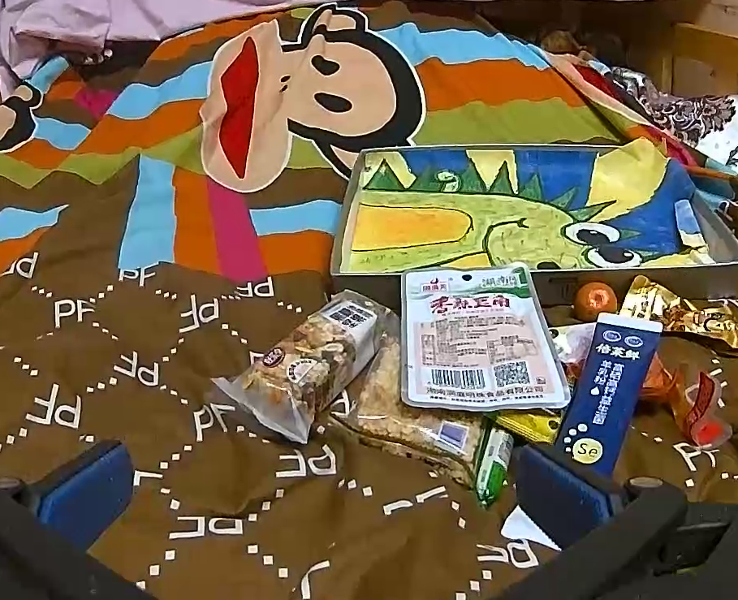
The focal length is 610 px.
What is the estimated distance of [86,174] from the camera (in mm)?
563

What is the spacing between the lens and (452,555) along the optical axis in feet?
0.81

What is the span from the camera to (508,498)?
300mm

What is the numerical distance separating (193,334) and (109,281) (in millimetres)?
88

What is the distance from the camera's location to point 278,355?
33.4 centimetres

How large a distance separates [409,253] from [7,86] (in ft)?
2.33

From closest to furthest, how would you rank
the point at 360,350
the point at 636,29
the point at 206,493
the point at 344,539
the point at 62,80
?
the point at 344,539, the point at 206,493, the point at 360,350, the point at 62,80, the point at 636,29

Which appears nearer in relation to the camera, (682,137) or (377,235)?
(377,235)

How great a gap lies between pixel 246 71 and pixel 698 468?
67.1cm

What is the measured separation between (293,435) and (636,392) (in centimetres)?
19.8

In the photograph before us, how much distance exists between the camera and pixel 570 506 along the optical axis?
0.11 m

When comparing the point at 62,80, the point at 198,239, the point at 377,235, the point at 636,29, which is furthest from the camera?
the point at 636,29

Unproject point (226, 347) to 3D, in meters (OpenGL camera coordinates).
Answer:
(-0.096, -0.032, -0.399)

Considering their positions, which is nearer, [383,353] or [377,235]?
[383,353]

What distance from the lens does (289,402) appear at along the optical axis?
1.020 ft

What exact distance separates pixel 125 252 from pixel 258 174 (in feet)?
0.71

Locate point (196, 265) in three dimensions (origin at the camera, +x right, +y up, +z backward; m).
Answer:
(-0.143, 0.029, -0.487)

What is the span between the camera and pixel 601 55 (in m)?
1.00

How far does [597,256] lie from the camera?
521 mm

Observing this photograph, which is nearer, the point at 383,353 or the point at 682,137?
the point at 383,353

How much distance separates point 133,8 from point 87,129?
10.94 inches

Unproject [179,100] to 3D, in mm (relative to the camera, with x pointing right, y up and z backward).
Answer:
(-237, 255, -708)

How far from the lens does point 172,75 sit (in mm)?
760
